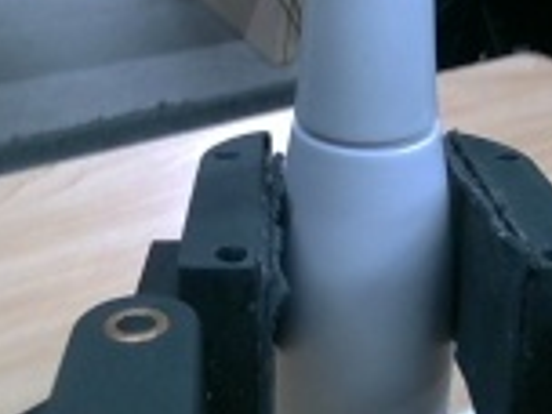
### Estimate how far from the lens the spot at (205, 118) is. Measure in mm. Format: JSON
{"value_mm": 1617}

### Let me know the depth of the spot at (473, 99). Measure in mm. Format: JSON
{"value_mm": 591}

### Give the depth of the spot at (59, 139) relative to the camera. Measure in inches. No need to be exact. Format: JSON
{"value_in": 59}

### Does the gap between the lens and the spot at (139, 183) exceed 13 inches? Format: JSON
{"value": true}

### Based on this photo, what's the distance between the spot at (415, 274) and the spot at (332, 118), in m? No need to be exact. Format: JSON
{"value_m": 0.02}

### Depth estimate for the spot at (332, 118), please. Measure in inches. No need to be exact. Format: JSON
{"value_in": 3}

